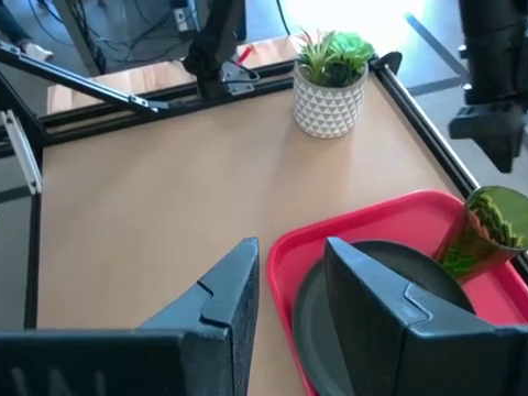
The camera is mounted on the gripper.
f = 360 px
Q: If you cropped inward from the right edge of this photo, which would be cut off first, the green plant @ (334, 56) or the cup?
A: the cup
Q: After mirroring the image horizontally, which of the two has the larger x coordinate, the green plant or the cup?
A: the green plant
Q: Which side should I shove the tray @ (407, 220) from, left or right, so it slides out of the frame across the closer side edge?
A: left
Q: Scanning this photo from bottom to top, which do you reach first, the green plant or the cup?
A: the cup
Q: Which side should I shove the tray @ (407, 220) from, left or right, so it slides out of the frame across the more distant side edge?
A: right
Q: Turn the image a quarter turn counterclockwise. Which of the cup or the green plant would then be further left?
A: the green plant
